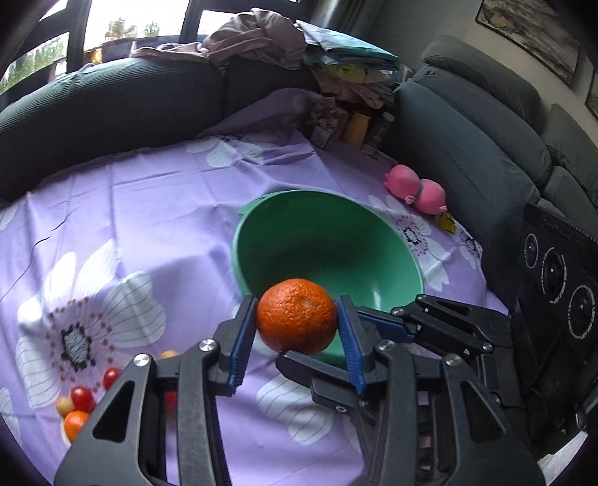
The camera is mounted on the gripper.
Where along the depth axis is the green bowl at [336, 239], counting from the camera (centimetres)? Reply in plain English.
31.2 cm.
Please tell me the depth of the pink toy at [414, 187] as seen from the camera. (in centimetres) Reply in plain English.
It's 50.5 cm away.
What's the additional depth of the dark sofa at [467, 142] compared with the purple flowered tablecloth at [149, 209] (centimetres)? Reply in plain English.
by 25.8 cm
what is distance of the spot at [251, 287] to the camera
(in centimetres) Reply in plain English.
Around 23.2 cm.
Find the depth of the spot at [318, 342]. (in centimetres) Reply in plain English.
Maybe 9.7 cm.
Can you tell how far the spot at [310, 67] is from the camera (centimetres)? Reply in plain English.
Looks like 52.7 cm.
